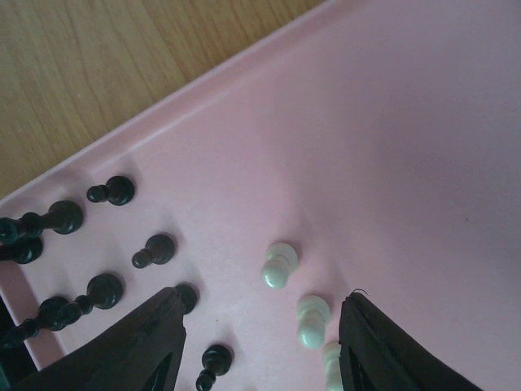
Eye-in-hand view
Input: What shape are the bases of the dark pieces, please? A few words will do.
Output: Round, like discs
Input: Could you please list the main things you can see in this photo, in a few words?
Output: Dark and pale chess-like pieces, pink tray, wooden surface, gripper fingers
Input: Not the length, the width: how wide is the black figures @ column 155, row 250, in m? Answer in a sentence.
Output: The width of the black figures @ column 155, row 250 is 0.014 m.
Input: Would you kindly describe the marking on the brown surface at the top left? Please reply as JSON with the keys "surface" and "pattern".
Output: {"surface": "brown surface", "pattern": "wood grain"}
